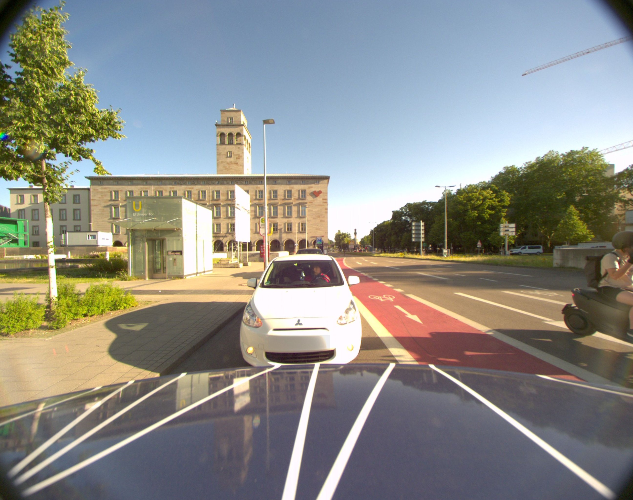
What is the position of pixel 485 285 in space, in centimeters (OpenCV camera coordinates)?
(693, 136, 916)

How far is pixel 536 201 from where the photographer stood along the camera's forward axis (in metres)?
51.4

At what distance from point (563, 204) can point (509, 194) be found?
1205cm

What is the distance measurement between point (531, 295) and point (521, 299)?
0.97m

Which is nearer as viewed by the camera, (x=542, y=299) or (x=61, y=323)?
(x=61, y=323)

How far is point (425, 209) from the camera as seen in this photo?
239 ft

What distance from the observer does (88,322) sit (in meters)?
4.82

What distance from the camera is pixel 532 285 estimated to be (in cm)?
877

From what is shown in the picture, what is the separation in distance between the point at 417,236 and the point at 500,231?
1163 cm

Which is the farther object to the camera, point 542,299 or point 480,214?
point 480,214

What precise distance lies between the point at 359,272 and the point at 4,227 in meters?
73.0

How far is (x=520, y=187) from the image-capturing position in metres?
62.2

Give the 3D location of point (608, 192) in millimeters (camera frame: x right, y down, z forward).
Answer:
(74746, -15560, 57199)

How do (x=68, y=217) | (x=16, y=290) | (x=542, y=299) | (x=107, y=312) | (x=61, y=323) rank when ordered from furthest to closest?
(x=68, y=217) > (x=16, y=290) > (x=542, y=299) > (x=107, y=312) > (x=61, y=323)

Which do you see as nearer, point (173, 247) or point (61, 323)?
point (61, 323)

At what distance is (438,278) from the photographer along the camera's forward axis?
11598mm

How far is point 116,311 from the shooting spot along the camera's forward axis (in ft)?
18.0

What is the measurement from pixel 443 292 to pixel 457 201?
191ft

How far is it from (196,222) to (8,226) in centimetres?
6542

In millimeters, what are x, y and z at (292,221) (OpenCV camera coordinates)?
(-6295, -7722, 55938)

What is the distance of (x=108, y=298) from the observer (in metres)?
5.74

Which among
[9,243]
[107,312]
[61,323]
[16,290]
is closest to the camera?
[61,323]

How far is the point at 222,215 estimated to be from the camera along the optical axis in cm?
5558
